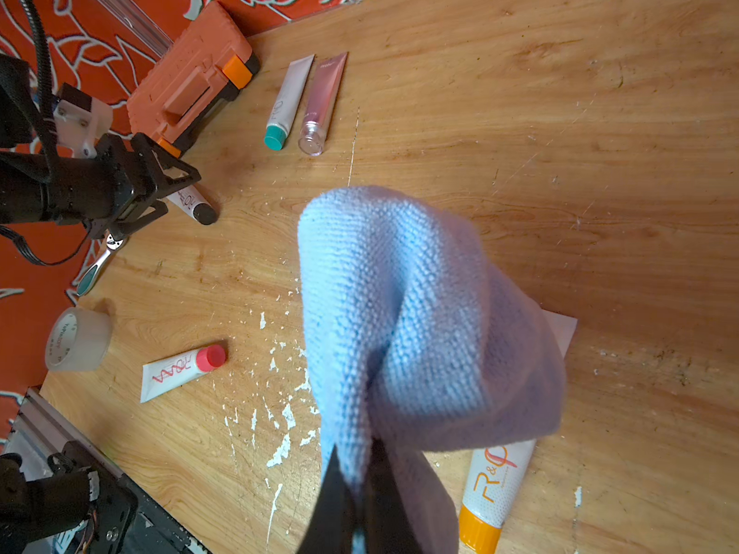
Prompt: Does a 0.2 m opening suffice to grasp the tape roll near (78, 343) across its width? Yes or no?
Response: Yes

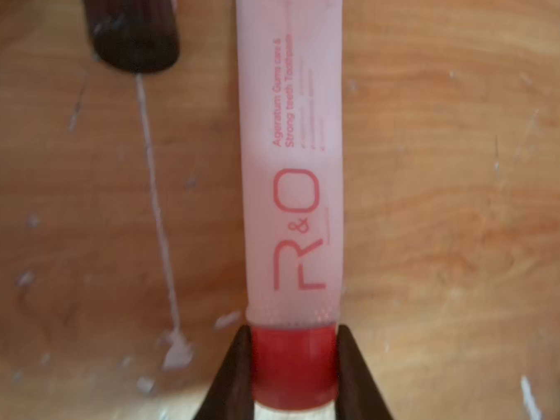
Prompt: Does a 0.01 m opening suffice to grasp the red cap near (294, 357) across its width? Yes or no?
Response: No

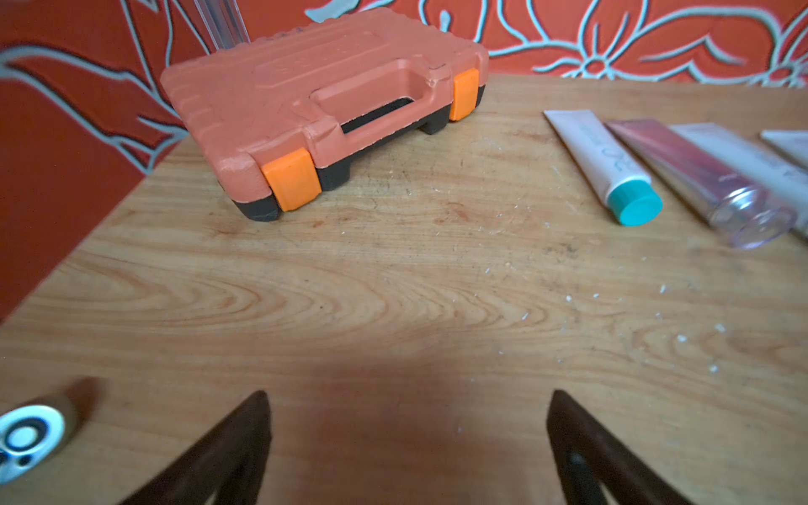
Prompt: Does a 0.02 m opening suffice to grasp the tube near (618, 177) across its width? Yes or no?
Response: No

